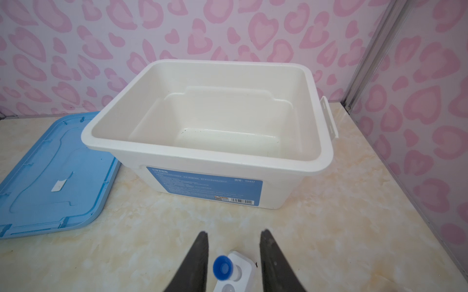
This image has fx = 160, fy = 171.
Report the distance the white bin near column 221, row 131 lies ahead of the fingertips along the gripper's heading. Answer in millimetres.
357 mm
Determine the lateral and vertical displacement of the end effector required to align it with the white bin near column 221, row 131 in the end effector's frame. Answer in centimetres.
left 2.4 cm, then down 8.1 cm
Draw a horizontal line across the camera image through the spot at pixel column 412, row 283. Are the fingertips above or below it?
above
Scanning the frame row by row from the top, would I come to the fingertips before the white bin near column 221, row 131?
no
